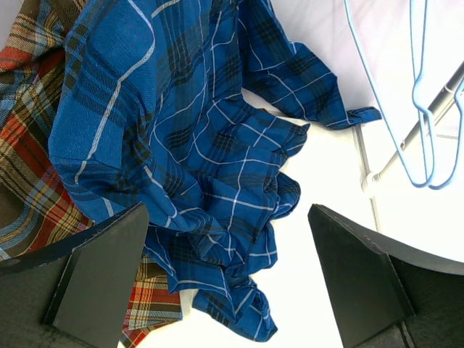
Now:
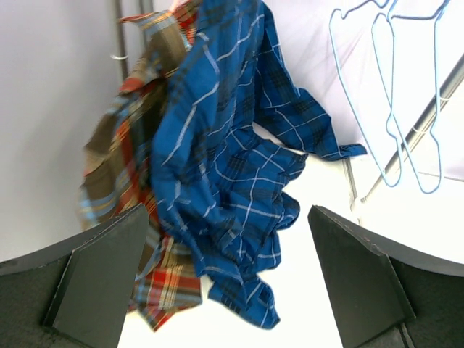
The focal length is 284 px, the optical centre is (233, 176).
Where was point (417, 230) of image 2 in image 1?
[443, 208]
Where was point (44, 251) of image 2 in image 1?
on the gripper
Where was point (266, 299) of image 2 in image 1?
[260, 308]
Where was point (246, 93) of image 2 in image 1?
[229, 54]
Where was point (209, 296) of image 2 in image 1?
[193, 305]
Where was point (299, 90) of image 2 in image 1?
[294, 45]
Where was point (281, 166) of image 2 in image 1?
[277, 141]
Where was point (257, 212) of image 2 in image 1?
[245, 204]
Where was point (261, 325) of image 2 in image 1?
[254, 337]
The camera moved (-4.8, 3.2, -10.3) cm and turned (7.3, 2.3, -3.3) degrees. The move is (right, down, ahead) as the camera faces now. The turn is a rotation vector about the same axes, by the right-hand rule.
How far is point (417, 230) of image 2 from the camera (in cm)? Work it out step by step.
In image 1: (443, 208)
Lens distortion: small
Corrected for the turn = (443, 208) rotated by (-7.3, -2.3, 3.3) degrees = (428, 256)
Shift in y = 256 − 230 = 26 px
Pixels from centre = 256 − 176 = 80 px
Depth = (focal length × move down − pixels from centre × move ahead) ÷ shift = (284 × 3.2 − 80 × (-10.3)) ÷ 26 = (908.8 − (-824)) ÷ 26 = 1732.8 ÷ 26 = 66.6 cm
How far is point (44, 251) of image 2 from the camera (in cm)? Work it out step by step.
In image 1: it moves with the camera, so can't triangulate
Estimated depth ≈ 8.5 cm
